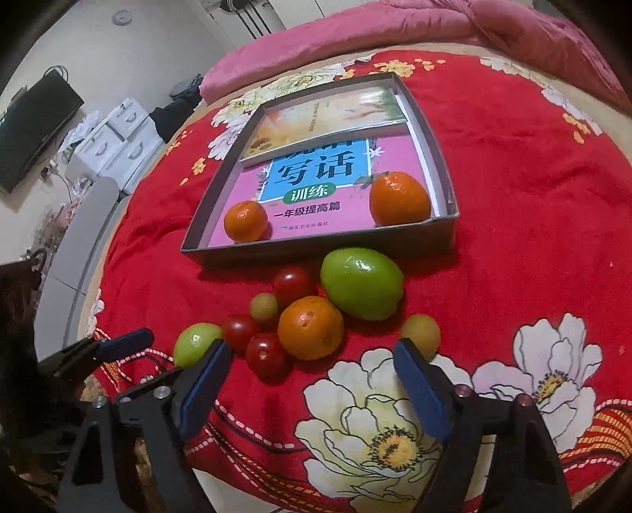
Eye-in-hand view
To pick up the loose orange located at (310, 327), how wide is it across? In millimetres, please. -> 42 millimetres
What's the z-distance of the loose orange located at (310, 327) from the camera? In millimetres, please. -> 136 millimetres
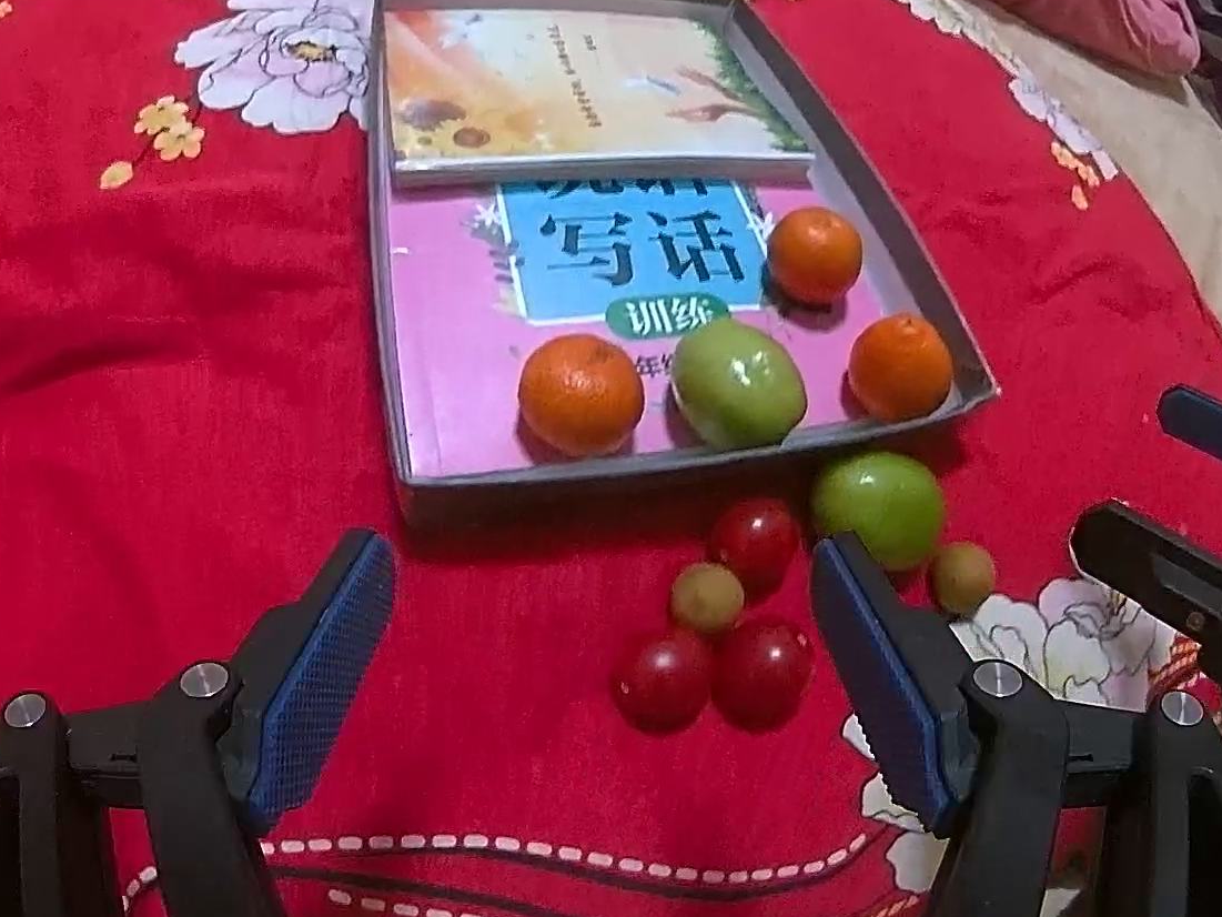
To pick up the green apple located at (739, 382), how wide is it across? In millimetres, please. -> 40 millimetres
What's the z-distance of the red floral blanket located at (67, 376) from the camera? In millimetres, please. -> 201 millimetres
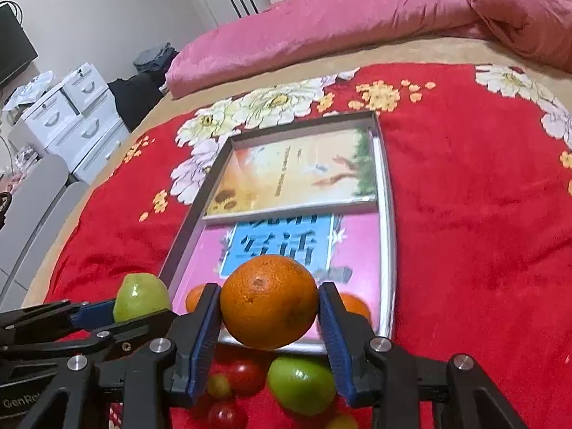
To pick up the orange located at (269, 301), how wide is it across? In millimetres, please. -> 41 millimetres
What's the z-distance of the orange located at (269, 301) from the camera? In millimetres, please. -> 102 millimetres
